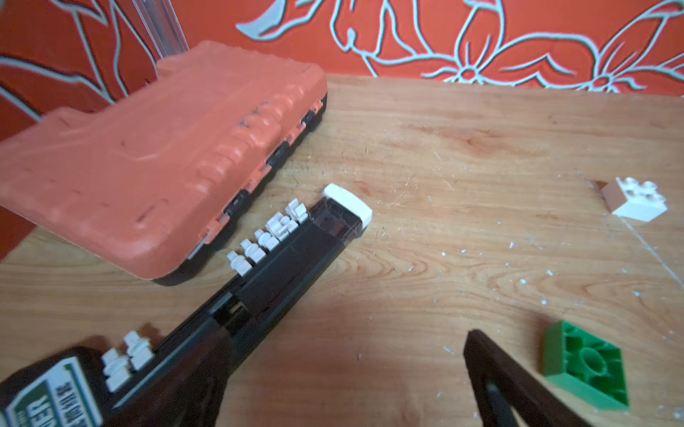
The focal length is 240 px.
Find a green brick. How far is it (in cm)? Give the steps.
Location: (583, 360)
Edge pixels: (574, 394), (601, 339)
Apparent span = sqrt((601 - 574)^2 + (394 - 339)^2) = 61 px
Actual span: about 3.7 cm
Depth = focal length * actual span / apparent span = 240 * 3.7 / 61 = 14.6 cm
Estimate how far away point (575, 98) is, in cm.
37.4
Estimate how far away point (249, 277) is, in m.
0.170
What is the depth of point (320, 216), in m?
0.207
